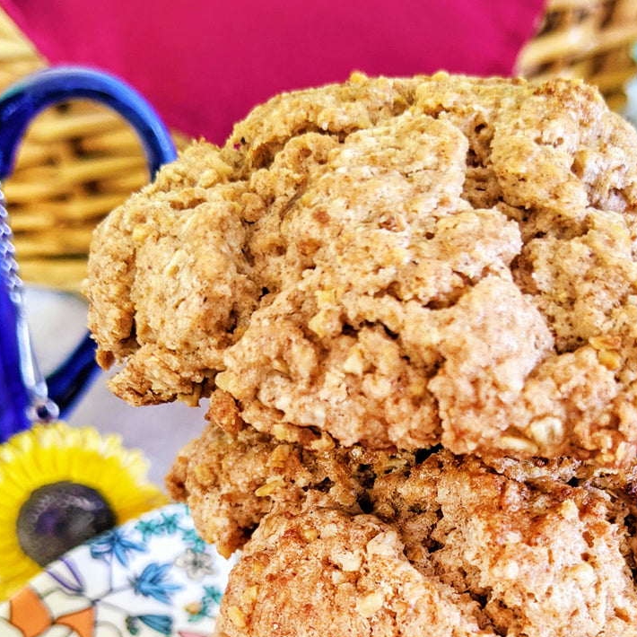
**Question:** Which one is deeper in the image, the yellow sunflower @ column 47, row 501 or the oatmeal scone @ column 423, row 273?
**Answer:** The yellow sunflower.

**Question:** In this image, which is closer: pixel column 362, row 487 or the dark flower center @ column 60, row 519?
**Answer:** Pixel column 362, row 487.

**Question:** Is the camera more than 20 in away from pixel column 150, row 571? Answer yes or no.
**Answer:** No.

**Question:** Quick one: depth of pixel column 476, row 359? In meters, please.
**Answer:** 0.149 m.

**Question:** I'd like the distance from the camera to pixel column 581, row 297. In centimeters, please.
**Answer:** 15.6 cm.

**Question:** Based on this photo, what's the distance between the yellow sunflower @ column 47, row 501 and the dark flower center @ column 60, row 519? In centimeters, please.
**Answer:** 0.4 cm.

